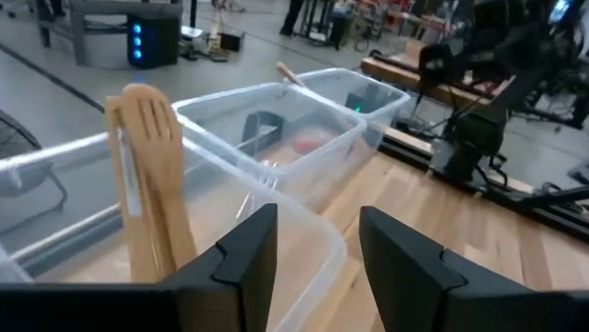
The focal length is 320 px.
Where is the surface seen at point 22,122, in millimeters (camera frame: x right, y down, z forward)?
(-1736, -278, 2003)

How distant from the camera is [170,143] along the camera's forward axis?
30.2 cm

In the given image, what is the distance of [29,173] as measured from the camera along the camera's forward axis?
25.8 centimetres

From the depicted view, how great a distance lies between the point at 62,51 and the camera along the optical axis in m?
3.158

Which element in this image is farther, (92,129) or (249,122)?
(92,129)

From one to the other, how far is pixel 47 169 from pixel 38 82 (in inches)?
116.60

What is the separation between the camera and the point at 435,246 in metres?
0.076

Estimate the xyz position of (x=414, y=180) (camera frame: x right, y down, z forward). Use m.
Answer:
(0.259, 0.032, 0.695)

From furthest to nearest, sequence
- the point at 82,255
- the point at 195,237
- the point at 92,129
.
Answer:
the point at 92,129 → the point at 195,237 → the point at 82,255

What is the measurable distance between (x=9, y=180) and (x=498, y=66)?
1.943 feet

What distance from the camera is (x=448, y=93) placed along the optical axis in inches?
60.58

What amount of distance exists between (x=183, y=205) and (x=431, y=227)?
0.443 m

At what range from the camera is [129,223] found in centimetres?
28.1

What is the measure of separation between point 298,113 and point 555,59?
0.384m

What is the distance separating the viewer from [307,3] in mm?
5042

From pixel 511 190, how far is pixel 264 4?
591.3cm

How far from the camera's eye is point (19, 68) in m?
2.633

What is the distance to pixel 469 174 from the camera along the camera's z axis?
699mm

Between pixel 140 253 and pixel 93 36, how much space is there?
3.948 meters

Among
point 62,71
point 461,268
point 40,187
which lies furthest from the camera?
point 62,71

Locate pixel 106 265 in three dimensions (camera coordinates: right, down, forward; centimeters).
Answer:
(-21.6, 11.4, 36.2)

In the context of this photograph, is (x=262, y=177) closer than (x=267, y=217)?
No
